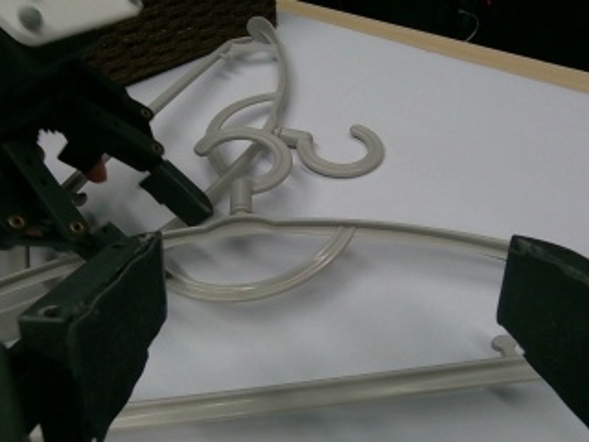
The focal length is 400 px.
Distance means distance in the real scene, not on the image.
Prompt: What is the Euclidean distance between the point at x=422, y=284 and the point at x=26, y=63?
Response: Approximately 8.3 in

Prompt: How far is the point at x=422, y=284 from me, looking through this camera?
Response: Approximately 8.4 in

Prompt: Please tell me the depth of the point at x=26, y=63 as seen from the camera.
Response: Approximately 6.3 in

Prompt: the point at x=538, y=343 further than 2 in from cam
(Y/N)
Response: Y

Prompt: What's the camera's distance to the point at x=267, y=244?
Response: Approximately 9.6 in

